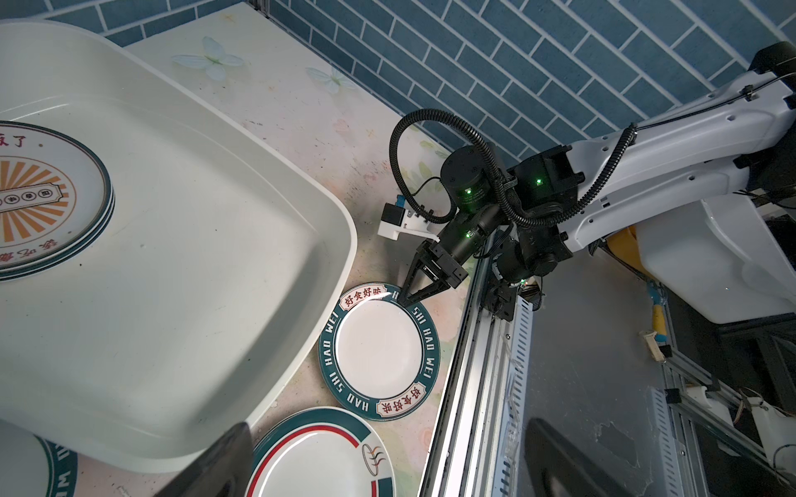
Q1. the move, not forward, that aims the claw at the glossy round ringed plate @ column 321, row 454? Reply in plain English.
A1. 75 mm left and 243 mm down should do it.

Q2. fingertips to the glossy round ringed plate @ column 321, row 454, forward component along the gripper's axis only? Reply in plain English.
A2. Approximately 146 mm.

